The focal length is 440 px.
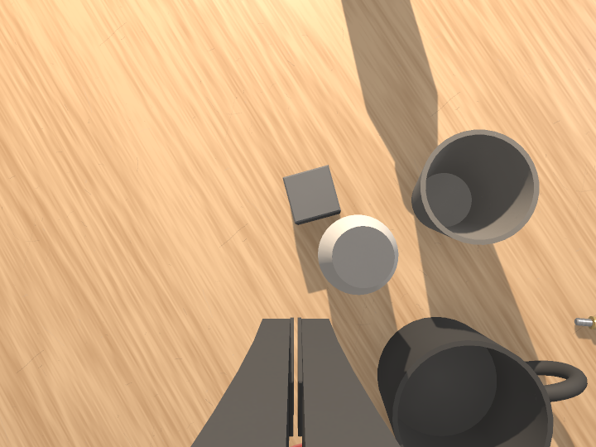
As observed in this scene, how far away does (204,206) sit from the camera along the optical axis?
355 millimetres

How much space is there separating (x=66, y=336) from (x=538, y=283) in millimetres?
372

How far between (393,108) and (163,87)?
0.612 feet

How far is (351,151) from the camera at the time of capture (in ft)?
1.144

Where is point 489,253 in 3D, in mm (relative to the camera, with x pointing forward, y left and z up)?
(338, -146, -23)

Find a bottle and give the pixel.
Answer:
(358, 254)

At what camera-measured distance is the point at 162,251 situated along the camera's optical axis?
0.356m

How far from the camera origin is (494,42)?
0.344 m

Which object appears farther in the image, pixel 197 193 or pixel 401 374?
pixel 197 193

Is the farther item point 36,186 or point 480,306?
point 36,186

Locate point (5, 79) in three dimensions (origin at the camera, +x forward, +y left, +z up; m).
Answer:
(0.371, 0.245, 0.121)

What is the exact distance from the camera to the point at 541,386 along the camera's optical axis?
254mm

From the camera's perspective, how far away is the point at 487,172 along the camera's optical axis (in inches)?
11.89

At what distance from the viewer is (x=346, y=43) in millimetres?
353

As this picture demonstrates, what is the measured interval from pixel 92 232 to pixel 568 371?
36.0 centimetres

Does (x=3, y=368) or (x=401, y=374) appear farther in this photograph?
(x=3, y=368)

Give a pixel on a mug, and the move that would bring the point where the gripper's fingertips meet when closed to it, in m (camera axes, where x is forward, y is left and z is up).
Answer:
(468, 389), offset (0.218, -0.128, -0.094)

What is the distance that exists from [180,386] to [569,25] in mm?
413

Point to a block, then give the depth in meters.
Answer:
(311, 194), 0.315 meters

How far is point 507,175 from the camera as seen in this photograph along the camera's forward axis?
0.282 meters

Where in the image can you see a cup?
(477, 188)
